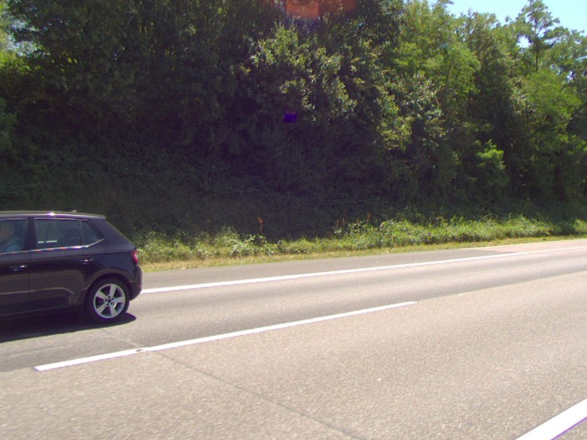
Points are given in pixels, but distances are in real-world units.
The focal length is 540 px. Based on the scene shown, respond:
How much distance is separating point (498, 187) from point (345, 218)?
1652 cm

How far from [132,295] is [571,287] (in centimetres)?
831

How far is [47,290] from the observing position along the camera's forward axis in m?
6.59

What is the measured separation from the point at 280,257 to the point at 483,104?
25292 millimetres

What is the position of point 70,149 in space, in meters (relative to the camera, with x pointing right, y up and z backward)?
(-8.23, 2.51, -19.78)

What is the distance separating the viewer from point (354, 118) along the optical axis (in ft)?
88.5

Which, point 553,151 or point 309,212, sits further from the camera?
point 553,151

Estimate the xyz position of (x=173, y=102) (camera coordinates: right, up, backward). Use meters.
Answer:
(-4.88, 4.58, -21.83)

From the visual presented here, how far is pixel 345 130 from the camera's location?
85.1 feet

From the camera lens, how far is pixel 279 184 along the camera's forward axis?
2413 centimetres

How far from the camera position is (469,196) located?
1293 inches

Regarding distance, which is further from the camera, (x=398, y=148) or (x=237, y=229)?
(x=398, y=148)

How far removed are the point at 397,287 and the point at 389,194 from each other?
18228 millimetres

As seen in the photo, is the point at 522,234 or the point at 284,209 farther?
the point at 522,234

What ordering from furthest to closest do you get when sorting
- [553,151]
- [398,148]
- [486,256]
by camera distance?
[553,151], [398,148], [486,256]

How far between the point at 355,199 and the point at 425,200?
5.65m

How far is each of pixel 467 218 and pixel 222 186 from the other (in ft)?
47.5

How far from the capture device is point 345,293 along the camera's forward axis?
9.70 m

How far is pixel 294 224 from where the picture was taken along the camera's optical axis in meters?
22.1

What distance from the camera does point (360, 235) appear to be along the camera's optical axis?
22953mm

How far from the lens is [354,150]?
1067 inches

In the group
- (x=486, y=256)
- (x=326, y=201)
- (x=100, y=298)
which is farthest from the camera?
(x=326, y=201)

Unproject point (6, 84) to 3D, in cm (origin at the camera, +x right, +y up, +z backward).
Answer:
(-1077, 490, -2002)
